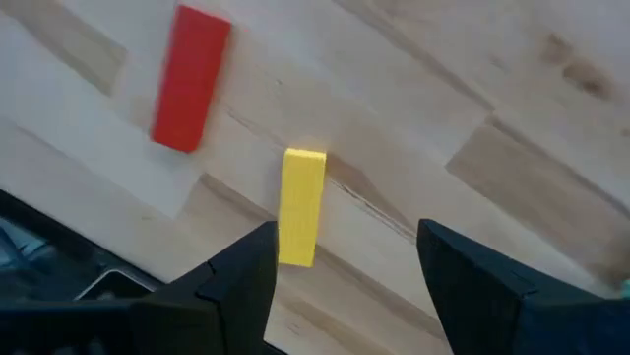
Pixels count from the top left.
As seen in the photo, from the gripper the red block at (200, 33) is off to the left.
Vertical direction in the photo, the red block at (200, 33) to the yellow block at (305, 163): down.
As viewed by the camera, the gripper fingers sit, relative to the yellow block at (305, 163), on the right.
